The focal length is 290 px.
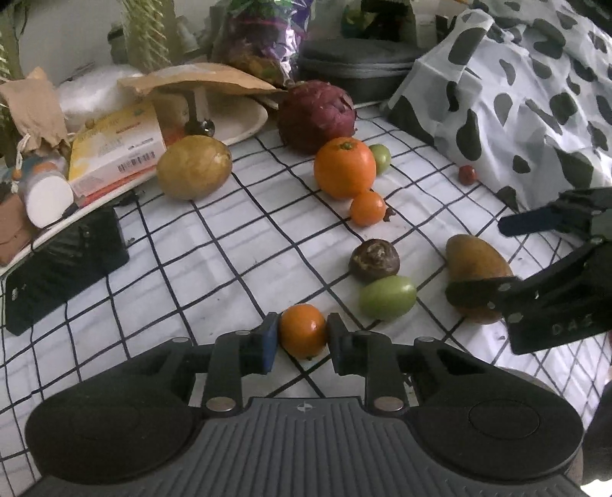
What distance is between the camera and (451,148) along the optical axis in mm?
277

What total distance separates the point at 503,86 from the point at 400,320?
352 millimetres

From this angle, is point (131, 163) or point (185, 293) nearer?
point (185, 293)

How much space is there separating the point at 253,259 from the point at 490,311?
0.167 metres

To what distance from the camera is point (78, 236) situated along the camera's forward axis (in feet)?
0.626

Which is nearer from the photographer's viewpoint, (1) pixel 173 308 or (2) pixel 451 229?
(1) pixel 173 308

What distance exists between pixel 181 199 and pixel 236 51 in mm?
220

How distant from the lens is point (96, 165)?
0.697 ft

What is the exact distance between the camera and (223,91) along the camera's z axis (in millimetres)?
289

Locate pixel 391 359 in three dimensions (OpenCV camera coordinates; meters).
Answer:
(0.027, 0.033, 0.082)

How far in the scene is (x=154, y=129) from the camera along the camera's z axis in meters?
0.239

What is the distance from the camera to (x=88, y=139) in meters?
0.228

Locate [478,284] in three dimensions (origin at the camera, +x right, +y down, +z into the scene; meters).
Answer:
(0.098, 0.017, 0.138)

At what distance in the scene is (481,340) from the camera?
16.6 cm

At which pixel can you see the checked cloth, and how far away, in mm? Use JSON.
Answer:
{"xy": [230, 268], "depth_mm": 194}

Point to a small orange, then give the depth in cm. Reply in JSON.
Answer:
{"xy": [303, 331], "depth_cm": 13.6}

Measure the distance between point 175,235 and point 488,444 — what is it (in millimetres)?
225

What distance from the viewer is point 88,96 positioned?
226 millimetres

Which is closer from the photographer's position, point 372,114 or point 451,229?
point 451,229
